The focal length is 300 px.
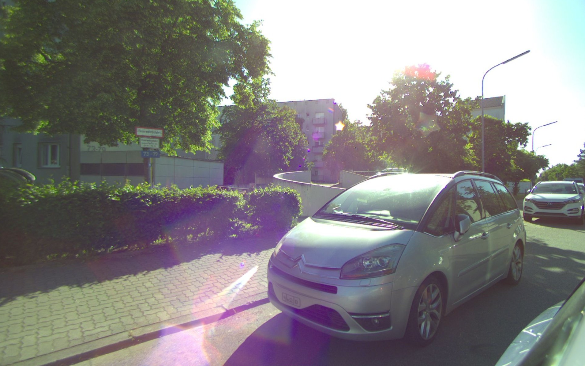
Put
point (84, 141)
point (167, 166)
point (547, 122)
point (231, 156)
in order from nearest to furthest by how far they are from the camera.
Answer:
1. point (84, 141)
2. point (167, 166)
3. point (231, 156)
4. point (547, 122)

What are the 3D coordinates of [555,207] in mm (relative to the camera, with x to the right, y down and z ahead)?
(10068, 916, 11788)

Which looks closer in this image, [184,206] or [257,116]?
[184,206]

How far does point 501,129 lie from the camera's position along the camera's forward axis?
25.2 m

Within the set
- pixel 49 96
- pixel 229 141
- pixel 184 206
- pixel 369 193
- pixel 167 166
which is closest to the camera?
pixel 369 193

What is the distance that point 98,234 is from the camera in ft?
17.5

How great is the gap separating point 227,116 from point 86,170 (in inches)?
514

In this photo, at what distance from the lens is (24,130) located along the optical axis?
29.3 ft

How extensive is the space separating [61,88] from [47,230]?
14.6ft

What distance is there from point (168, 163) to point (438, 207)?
44.6 ft

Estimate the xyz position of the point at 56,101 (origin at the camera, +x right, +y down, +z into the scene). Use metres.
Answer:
(-5.76, -1.93, 7.32)

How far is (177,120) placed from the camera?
887 cm

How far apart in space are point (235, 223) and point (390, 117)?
970 centimetres

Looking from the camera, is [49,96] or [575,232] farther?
[575,232]

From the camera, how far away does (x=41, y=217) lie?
4.79 metres

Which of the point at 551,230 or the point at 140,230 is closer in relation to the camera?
the point at 140,230

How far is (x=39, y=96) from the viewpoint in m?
7.24

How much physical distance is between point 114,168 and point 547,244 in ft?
61.1

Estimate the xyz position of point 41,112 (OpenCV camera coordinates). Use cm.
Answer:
(-702, -191, 837)

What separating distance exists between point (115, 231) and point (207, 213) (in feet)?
5.83

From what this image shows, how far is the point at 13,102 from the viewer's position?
326 inches

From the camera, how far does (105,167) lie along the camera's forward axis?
16.1m

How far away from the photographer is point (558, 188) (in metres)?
12.9
